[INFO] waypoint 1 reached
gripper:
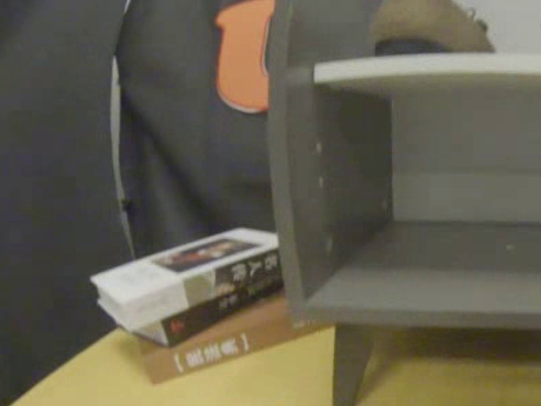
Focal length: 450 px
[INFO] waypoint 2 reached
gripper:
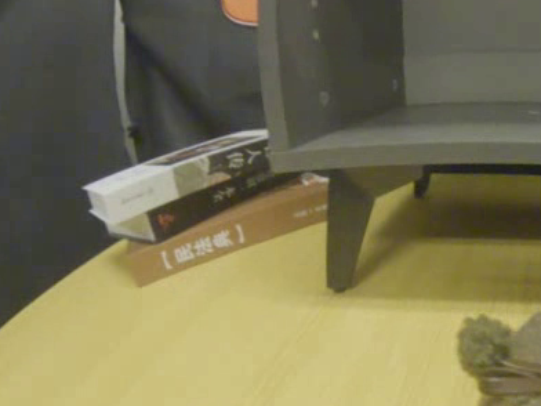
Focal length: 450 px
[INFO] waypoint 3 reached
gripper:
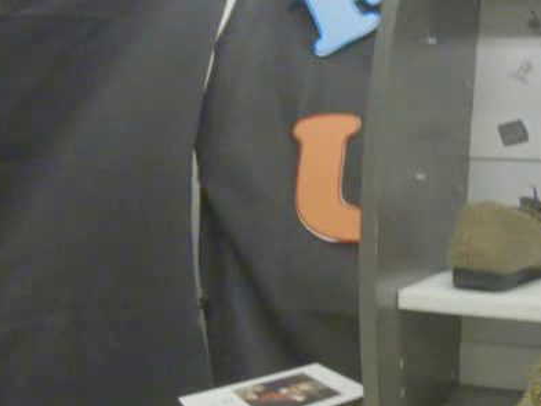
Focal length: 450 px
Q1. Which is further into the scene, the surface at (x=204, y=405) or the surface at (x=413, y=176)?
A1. the surface at (x=204, y=405)

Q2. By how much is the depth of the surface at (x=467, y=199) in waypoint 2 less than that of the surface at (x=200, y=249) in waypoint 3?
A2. 24.5 inches

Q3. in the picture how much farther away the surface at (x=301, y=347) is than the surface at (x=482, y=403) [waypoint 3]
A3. 19.0 inches

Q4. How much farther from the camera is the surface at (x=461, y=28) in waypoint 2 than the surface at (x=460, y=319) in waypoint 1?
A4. 7.3 inches

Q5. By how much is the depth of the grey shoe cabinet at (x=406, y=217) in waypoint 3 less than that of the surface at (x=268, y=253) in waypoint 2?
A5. 2.7 inches

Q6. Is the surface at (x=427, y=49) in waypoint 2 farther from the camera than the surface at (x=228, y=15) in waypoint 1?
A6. no

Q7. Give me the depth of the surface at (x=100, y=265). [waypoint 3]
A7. 37.7 inches

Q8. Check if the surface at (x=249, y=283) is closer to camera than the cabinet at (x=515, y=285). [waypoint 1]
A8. no

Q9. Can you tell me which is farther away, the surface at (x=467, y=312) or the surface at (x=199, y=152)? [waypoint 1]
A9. the surface at (x=199, y=152)

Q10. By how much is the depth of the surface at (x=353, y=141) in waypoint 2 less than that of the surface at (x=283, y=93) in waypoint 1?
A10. 1.8 inches

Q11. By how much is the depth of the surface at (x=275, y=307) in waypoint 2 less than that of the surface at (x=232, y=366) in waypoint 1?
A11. 5.7 inches

